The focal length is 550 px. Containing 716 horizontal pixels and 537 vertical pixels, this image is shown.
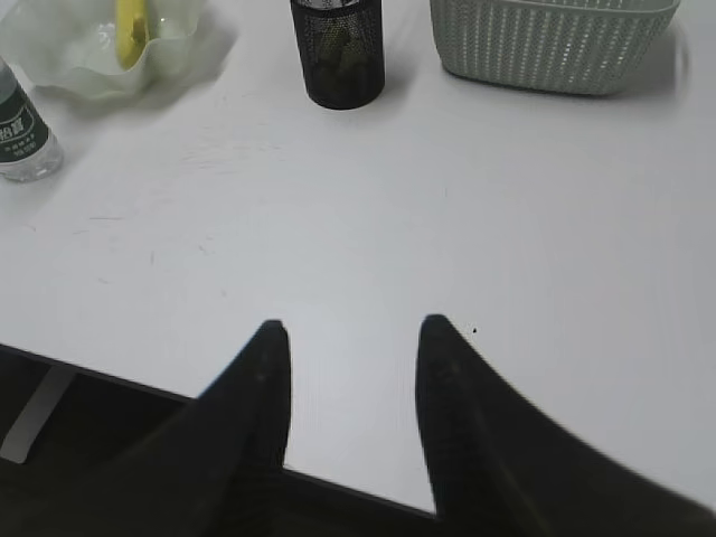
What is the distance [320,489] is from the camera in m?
0.335

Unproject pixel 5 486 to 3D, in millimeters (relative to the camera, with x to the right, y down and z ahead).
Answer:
(-638, 427, 991)

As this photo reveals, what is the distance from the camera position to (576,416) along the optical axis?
322 millimetres

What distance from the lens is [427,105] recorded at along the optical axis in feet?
1.615

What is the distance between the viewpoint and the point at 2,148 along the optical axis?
437mm

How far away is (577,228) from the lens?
39.9cm

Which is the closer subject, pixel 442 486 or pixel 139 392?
pixel 442 486

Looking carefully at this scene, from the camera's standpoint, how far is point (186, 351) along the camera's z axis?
0.369m

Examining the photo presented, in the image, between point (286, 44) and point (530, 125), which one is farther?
point (286, 44)

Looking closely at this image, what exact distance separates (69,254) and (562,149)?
1.301 ft

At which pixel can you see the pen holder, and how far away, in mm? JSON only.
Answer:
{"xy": [336, 50], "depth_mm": 460}

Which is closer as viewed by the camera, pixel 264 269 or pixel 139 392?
pixel 139 392

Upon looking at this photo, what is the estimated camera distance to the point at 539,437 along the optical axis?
7.5 centimetres

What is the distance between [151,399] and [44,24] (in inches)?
16.22

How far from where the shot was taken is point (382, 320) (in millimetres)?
369

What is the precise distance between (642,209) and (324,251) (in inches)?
9.23

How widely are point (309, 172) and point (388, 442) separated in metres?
0.229

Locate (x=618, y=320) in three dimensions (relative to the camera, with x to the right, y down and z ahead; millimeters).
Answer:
(165, 46, 355)
